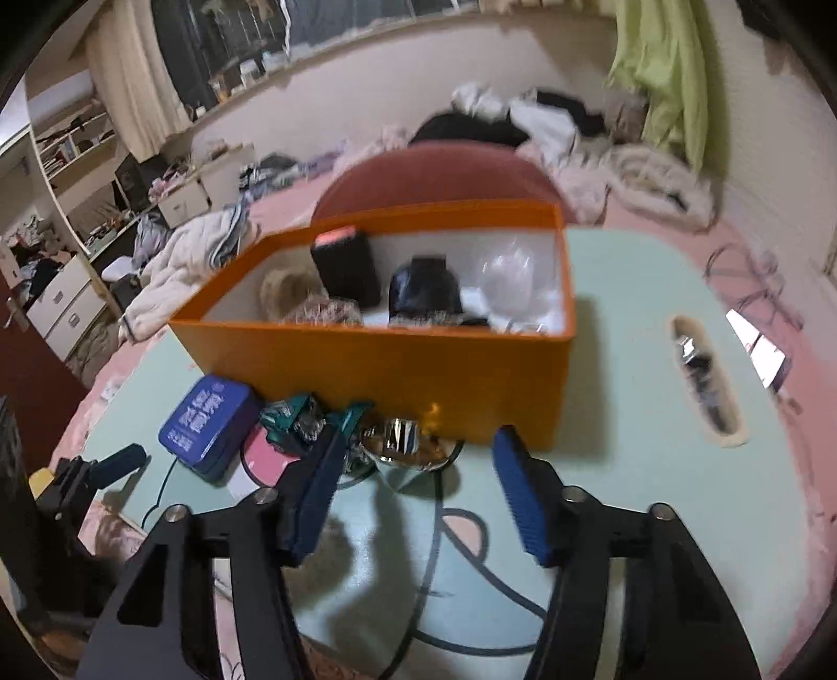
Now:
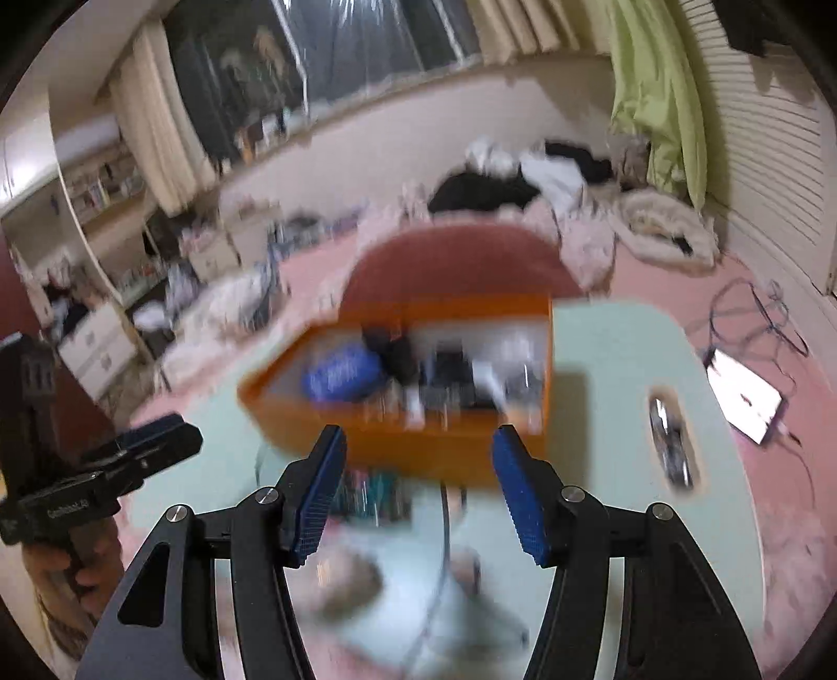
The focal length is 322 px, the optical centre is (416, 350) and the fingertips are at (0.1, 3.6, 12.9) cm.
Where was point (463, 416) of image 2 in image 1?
[450, 330]
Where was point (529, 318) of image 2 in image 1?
[529, 231]
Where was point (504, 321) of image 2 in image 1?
[498, 233]
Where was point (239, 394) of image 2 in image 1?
[178, 316]
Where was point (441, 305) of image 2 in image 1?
[426, 205]
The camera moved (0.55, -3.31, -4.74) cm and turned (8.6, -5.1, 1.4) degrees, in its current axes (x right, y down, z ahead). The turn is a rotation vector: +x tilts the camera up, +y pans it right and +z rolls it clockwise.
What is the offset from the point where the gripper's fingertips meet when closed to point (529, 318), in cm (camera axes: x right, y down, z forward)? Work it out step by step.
Match in image 1: (529, 231)
Lens distortion: too large to triangulate
Depth by eye ≈ 24.8 cm
Right of the camera ≈ 9.1 cm
Down from the camera ≈ -2.5 cm
From the fingertips = (right, down, depth) − fingertips = (9.1, -2.5, 24.8) − (0.1, 3.6, 12.9) = (9.0, -6.1, 11.9) cm
Between the fingers? no
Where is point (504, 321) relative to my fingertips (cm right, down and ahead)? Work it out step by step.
Match in image 1: (498, 233)
Lens distortion: too large to triangulate
Depth by eye ≈ 25.9 cm
Right of the camera = (x − centre x) × depth ÷ focal length = (504 − 416) × 25.9 ÷ 322 = 7.1 cm
Down from the camera = (y − centre y) × depth ÷ focal length = (321 − 350) × 25.9 ÷ 322 = -2.3 cm
From the fingertips = (right, down, depth) − fingertips = (7.1, -2.3, 25.9) − (0.1, 3.6, 12.9) = (7.0, -5.9, 13.0) cm
Between the fingers? no
